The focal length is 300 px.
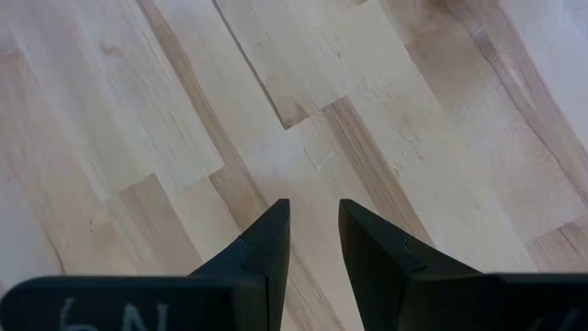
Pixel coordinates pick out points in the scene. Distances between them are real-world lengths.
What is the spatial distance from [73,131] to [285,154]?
0.145 metres

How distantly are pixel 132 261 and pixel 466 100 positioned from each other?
232 mm

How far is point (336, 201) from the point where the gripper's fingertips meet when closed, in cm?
7.6

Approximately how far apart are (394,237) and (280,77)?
137 millimetres

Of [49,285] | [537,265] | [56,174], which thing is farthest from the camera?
[56,174]

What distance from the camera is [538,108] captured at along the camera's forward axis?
17.2 centimetres

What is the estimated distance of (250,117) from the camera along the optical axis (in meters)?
0.189

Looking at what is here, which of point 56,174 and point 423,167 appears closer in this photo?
point 423,167

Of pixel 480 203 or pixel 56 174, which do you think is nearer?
pixel 480 203

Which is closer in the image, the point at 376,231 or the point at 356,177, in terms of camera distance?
the point at 376,231

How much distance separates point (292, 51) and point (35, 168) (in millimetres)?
191

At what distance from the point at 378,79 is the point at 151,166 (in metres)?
0.154

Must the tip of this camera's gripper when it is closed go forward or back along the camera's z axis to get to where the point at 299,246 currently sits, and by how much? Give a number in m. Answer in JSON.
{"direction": "forward", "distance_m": 0.076}

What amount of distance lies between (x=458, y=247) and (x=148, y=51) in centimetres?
23.0

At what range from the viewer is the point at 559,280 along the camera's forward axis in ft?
0.118

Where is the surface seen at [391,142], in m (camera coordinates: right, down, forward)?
(0.060, -0.014, 0.180)

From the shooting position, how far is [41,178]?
0.665 feet

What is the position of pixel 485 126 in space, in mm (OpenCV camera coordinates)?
(114, -23, 175)

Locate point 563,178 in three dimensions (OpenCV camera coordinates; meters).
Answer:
(0.156, 0.008, 0.171)

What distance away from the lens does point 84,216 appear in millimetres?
199

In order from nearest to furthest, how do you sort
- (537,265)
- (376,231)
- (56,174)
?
1. (376,231)
2. (537,265)
3. (56,174)

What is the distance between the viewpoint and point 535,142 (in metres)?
0.173

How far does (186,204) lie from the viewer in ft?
0.631

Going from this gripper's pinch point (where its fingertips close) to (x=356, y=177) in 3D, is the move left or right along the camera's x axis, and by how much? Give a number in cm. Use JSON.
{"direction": "right", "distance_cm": 2.8}

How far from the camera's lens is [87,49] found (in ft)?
0.656

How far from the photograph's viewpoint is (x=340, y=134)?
0.602 ft

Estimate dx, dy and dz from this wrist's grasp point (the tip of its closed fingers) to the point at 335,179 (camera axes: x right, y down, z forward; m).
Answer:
(0.016, -0.009, 0.074)
